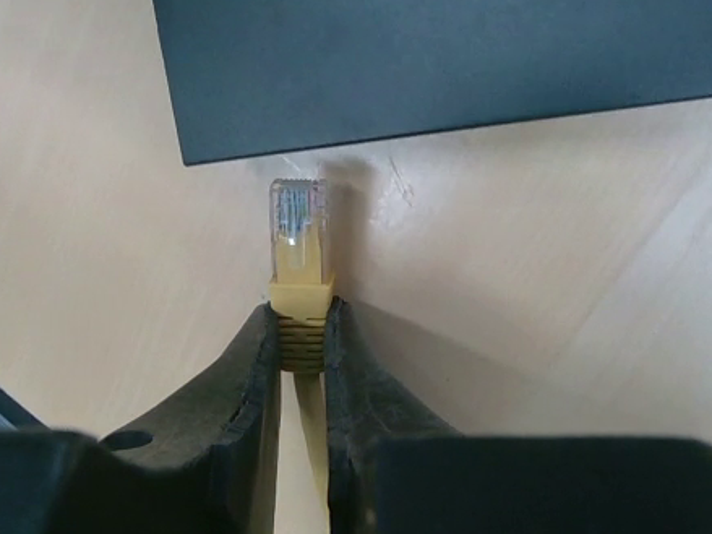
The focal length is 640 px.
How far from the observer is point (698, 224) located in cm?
12.2

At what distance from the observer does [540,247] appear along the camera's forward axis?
13.3 centimetres

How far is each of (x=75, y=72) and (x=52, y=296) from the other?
2.51 inches

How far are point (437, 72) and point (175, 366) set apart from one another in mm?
107

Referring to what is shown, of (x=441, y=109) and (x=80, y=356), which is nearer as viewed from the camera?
(x=441, y=109)

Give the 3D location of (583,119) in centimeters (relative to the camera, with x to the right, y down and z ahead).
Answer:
(4.3, -2.8, 12.3)

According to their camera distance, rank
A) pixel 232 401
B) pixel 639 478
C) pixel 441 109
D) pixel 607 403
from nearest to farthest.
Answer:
pixel 639 478, pixel 232 401, pixel 441 109, pixel 607 403

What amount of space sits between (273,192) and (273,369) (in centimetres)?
4.2

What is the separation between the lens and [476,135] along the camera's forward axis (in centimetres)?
13.1

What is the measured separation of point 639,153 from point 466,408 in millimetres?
66

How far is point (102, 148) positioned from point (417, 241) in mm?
84

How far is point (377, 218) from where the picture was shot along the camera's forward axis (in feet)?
0.467

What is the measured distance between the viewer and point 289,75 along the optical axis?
0.116m

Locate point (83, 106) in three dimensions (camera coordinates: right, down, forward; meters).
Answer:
(-0.070, -0.041, 0.159)

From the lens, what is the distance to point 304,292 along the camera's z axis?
0.135 meters

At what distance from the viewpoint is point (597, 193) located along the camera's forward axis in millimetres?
126

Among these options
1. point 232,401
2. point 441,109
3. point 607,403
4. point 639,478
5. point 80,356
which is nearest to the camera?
point 639,478

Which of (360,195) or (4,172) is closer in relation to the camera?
(360,195)

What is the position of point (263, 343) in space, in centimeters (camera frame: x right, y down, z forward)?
(-1.7, 1.4, 11.5)

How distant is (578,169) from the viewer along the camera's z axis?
0.414ft

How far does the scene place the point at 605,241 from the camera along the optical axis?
12.8 centimetres

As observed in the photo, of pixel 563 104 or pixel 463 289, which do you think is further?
pixel 463 289

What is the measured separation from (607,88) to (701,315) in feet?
0.172
